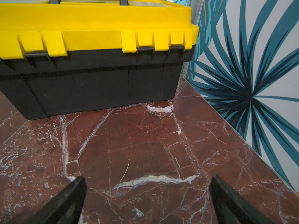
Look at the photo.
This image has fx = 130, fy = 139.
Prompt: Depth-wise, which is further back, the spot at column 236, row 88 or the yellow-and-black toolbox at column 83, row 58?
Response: the spot at column 236, row 88

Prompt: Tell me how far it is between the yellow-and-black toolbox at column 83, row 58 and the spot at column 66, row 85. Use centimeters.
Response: about 6.7 centimeters

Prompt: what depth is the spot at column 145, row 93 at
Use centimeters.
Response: about 28.7 centimeters

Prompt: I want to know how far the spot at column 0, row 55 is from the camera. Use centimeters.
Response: about 15.5 centimeters

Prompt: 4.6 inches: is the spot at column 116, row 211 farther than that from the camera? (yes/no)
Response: yes

